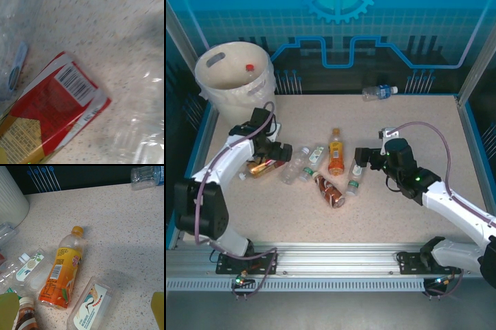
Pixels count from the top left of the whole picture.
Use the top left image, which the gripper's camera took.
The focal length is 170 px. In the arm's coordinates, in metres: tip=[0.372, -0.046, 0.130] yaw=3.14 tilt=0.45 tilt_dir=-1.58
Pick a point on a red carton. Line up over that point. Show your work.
Red carton: pixel (48, 121)
Going straight down, the gripper lands at: (90, 121)
Gap right in the picture ≈ -0.035 m
Gap up in the picture ≈ 0.011 m
Picture right, in the arm's axes = (cos(yaw), sin(yaw)) = (cos(3.14), sin(3.14)) = (-1.000, 0.002)
Picture up, in the arm's axes = (-sin(yaw), cos(yaw)) = (-0.002, -1.000)
Move = gap right × picture right + gap up × picture up = -0.035 × (-1.000, 0.002) + 0.011 × (-0.002, -1.000) = (0.035, -0.011) m
Goal = tip + move = (0.372, -0.046) + (0.035, -0.011) = (0.407, -0.057) m
Length of the move = √(0.035² + (-0.011)²) = 0.037 m
Lined up already (within 0.02 m)? 0.037 ≥ 0.02, so no
